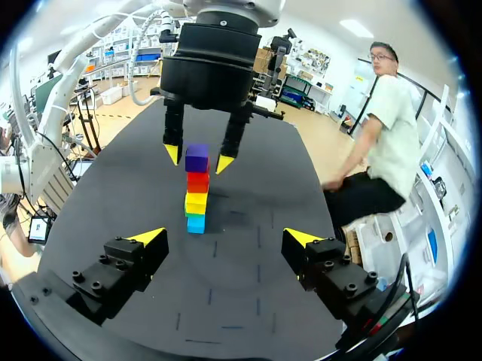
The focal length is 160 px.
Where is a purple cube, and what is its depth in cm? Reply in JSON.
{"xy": [198, 152], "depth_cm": 21.1}
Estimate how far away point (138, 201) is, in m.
0.29
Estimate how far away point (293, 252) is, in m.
0.09
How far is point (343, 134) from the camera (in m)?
2.88
